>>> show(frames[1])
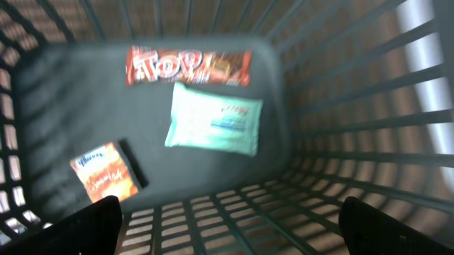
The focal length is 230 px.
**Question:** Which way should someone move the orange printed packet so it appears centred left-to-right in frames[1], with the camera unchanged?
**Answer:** right

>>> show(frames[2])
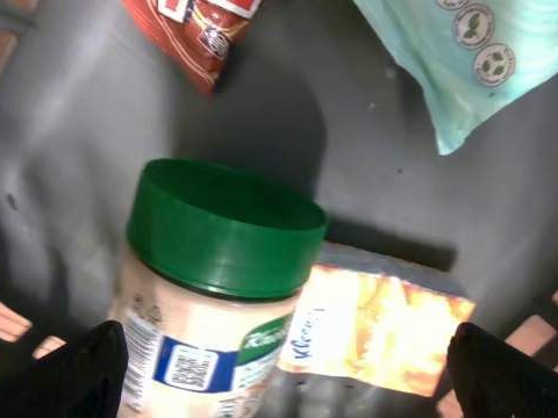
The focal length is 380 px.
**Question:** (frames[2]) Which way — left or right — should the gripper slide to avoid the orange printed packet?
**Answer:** left

